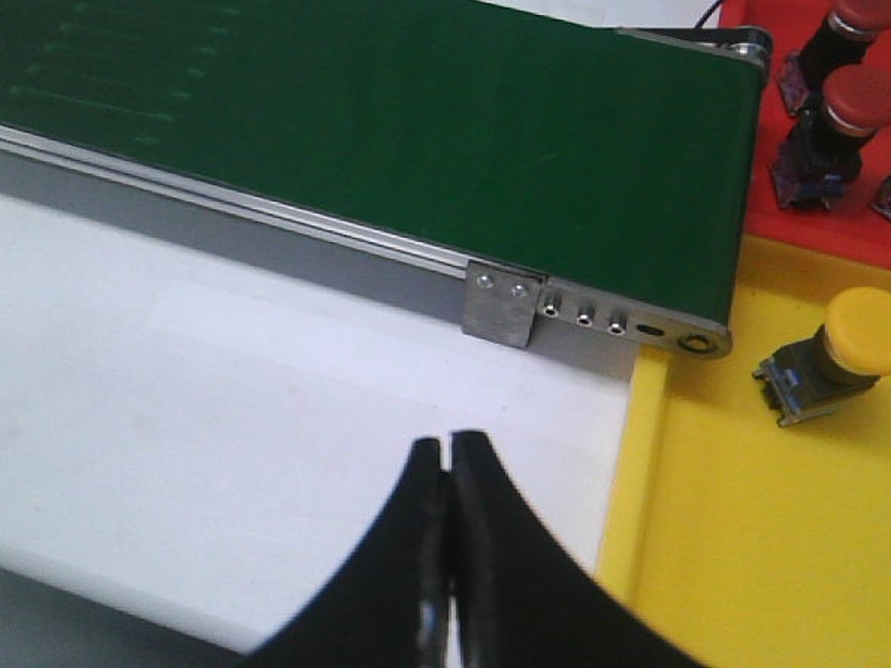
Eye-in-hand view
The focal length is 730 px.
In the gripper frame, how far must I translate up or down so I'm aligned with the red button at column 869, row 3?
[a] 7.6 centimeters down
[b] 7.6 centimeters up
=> b
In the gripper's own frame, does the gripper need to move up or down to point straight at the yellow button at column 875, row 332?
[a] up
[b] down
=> b
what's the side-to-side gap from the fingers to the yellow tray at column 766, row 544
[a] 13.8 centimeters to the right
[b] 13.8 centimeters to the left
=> a
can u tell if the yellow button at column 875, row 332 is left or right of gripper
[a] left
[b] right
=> b
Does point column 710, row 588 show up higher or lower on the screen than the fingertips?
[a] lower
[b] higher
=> a
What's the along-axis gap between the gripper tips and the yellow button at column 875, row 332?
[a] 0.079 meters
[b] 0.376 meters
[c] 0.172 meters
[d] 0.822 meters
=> c
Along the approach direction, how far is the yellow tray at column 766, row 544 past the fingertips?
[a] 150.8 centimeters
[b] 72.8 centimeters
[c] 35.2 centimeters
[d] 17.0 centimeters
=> d
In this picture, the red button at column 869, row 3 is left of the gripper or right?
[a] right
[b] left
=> a
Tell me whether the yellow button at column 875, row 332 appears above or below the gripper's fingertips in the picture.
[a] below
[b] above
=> b
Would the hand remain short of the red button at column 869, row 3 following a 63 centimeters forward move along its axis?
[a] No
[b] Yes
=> a
